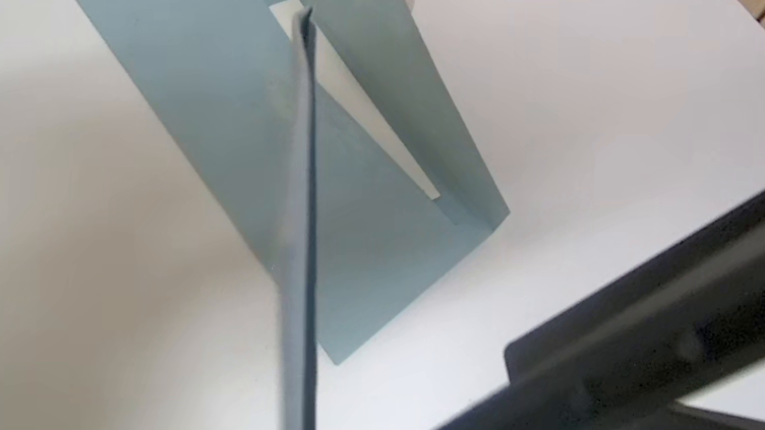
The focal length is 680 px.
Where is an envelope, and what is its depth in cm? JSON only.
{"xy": [191, 12], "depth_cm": 35.3}
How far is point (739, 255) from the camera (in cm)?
8.4
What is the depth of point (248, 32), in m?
0.358
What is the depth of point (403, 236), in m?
0.321
